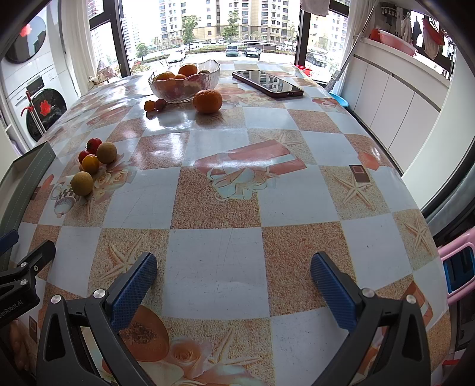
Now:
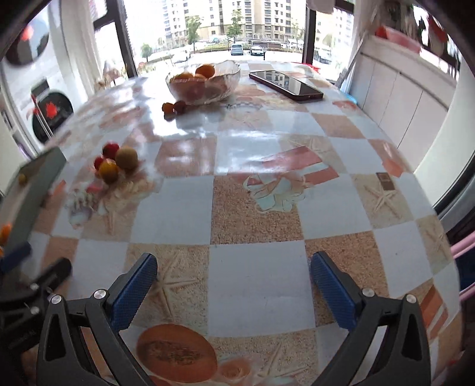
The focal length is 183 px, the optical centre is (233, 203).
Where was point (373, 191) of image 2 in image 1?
[344, 183]
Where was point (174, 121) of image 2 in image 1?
[155, 118]
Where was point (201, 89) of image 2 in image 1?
[180, 88]
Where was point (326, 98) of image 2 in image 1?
[306, 96]
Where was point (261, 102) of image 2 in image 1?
[238, 100]
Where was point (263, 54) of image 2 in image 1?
[258, 56]
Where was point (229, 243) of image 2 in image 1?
[187, 228]
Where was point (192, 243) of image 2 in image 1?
[154, 228]
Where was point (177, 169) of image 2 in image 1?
[150, 162]
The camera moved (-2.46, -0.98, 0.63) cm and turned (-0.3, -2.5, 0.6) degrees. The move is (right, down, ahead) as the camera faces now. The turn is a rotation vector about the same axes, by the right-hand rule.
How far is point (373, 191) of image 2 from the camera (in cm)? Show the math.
Same point in image 1: (344, 183)
Lens distortion: too large to triangulate
Depth by eye ≈ 14.2 cm
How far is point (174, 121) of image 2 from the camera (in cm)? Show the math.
Same point in image 1: (155, 118)
Lens distortion: too large to triangulate
Depth by eye ≈ 22.7 cm
